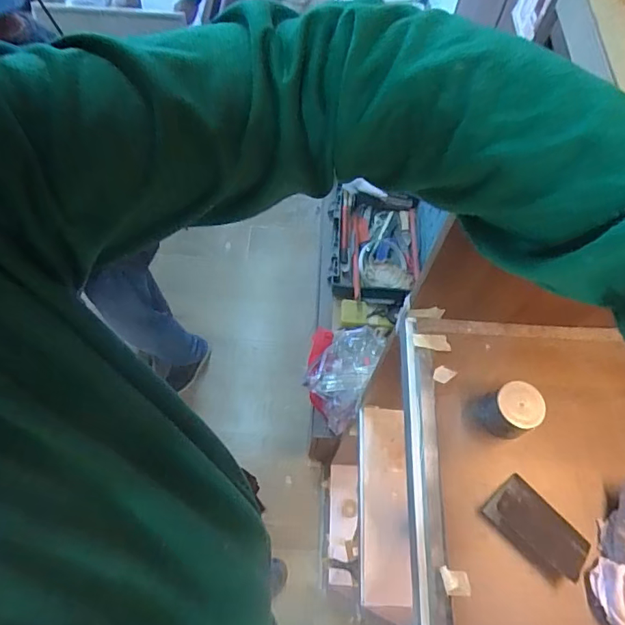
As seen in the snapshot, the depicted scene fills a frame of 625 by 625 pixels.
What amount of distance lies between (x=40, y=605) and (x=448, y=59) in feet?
0.96

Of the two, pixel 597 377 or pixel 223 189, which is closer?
pixel 223 189

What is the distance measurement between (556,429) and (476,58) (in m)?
0.61

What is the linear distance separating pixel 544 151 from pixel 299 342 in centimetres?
214.6

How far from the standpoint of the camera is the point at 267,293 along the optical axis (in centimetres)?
244.0

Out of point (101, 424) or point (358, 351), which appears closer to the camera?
point (101, 424)

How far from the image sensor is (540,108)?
0.18m

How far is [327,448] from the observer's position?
1.90 metres

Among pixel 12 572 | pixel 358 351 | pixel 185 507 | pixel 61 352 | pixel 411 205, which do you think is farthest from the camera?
pixel 411 205

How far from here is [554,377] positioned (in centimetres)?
70.4

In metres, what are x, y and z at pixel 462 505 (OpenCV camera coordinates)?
(0.189, 0.244, 0.618)

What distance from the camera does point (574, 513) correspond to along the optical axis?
24.22 inches

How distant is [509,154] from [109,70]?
0.17 meters

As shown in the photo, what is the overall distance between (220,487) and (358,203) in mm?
1718

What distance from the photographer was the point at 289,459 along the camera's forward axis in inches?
77.31

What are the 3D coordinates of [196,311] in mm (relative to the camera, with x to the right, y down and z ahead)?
(-551, -5, 2325)

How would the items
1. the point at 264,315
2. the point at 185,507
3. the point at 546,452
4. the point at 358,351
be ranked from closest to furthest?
the point at 185,507 → the point at 546,452 → the point at 358,351 → the point at 264,315

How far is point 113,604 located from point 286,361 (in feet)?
6.49

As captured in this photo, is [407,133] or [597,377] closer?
[407,133]

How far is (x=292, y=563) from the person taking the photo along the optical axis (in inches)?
71.41

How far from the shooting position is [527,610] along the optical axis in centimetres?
56.6

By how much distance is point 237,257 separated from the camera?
253.7cm

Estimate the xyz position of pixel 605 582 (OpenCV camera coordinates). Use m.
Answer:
(0.338, 0.312, 0.565)
